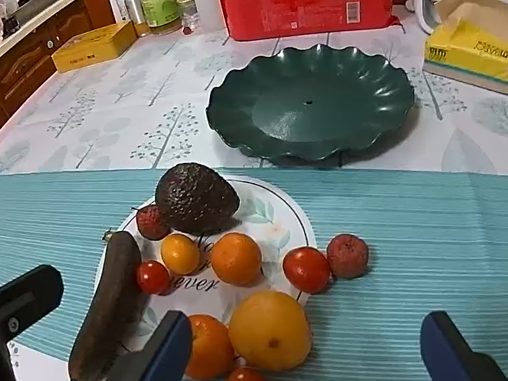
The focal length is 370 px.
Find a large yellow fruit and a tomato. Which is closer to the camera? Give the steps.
Large yellow fruit: pixel (268, 326), depth ~ 21.9 cm
Tomato: pixel (306, 268), depth ~ 26.6 cm
Comparison: 21.9 < 26.6
Closer: large yellow fruit
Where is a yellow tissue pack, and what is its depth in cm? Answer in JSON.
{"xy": [476, 47], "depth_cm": 41.3}
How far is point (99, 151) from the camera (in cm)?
43.4
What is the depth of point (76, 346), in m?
0.235
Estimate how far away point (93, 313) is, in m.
0.248
